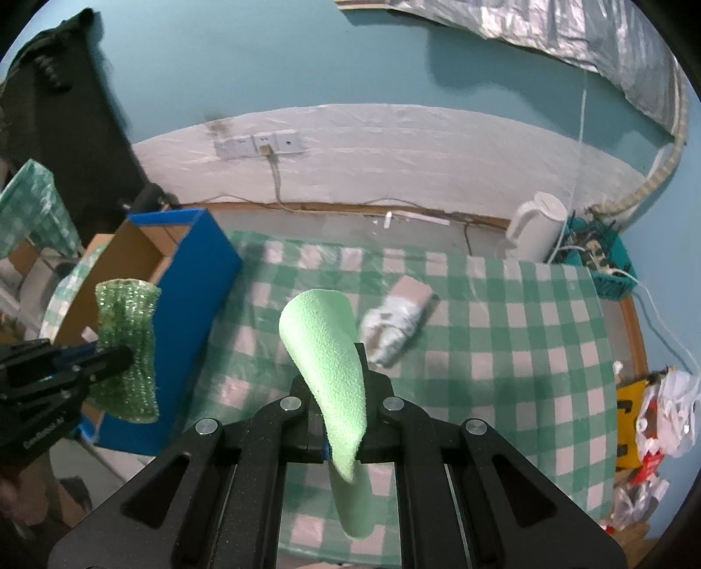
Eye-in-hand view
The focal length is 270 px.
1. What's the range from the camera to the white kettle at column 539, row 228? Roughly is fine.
approx. 60 cm
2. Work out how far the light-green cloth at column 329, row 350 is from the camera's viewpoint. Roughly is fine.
approx. 9 cm
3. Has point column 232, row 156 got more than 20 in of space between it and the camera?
yes
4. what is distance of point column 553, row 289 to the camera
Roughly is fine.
approx. 31 cm
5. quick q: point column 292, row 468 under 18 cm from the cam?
no
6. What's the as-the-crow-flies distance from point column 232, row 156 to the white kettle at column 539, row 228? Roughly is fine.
approx. 104 cm
